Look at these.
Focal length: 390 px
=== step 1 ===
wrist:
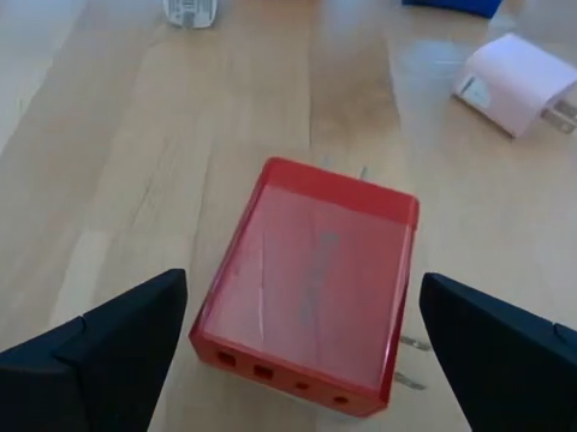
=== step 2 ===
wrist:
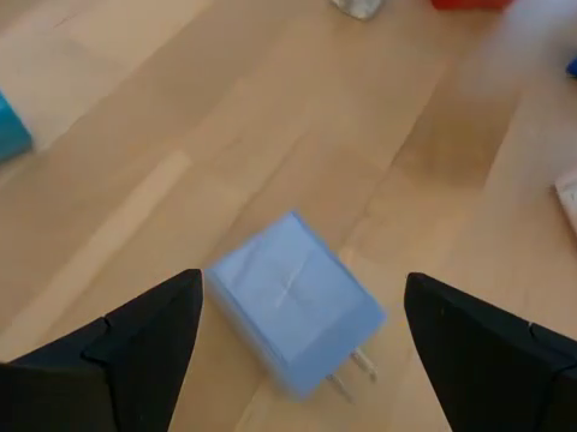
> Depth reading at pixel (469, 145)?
about 221 millimetres
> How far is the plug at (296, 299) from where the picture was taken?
about 139 millimetres
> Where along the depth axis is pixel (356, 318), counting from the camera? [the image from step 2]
about 140 millimetres
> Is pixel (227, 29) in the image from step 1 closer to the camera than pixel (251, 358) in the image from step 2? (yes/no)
no
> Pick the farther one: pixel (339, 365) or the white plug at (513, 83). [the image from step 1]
the white plug at (513, 83)
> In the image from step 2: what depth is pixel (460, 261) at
about 190 millimetres
